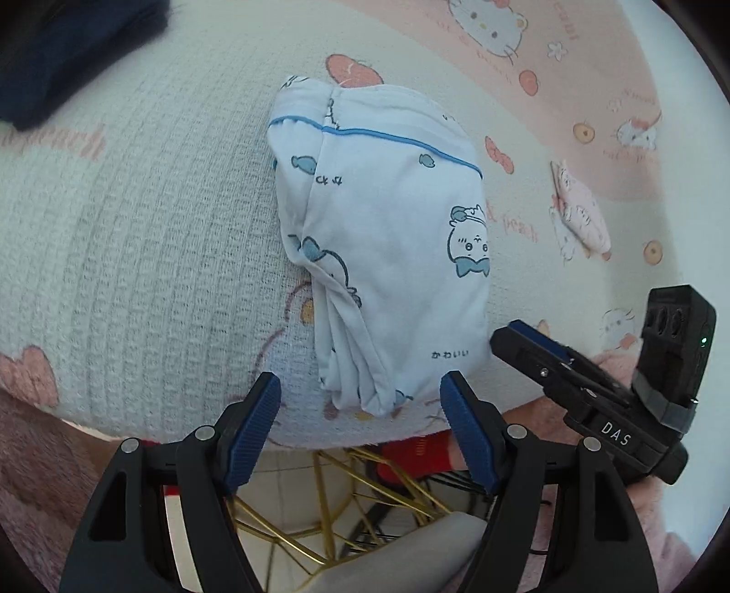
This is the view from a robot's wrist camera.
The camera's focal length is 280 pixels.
[INFO] camera-to-folded white garment seen at (x=388, y=237) distance: 0.136 m
[INFO] nearer of the spot at (x=262, y=482) and the cat-print blanket seen at (x=137, y=228): The cat-print blanket seen at (x=137, y=228)
[INFO] the spot at (x=343, y=161) distance from lens: 0.125 m
[INFO] depth at the spot at (x=144, y=242): 0.107 m
